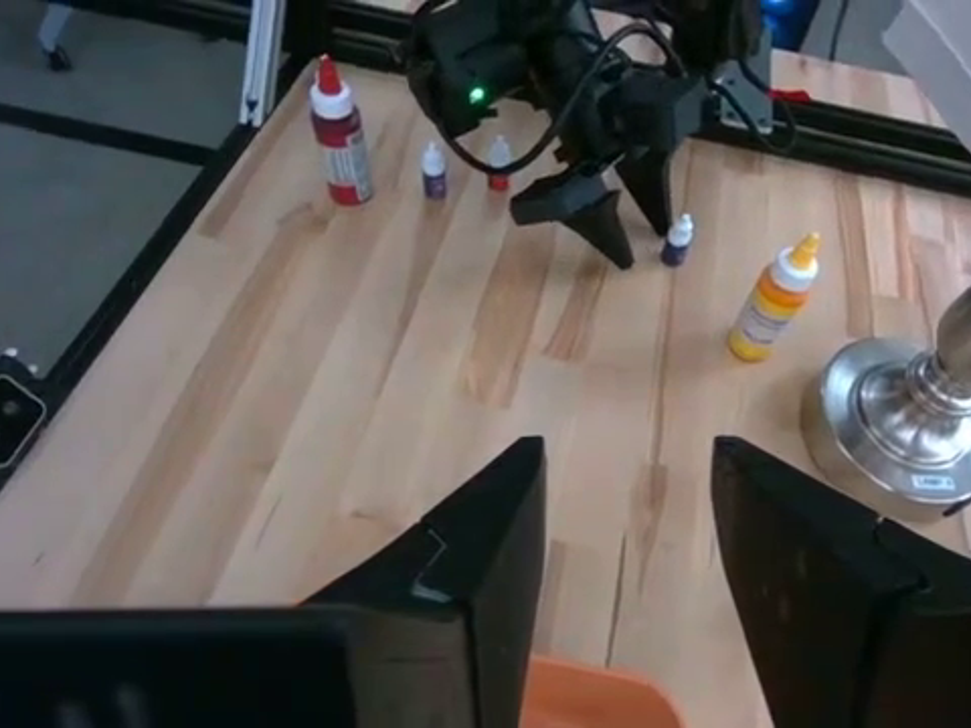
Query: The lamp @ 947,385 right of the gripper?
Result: Yes
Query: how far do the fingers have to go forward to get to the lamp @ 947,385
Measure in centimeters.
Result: About 26.9 cm
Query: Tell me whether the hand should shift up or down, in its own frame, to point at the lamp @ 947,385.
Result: Down
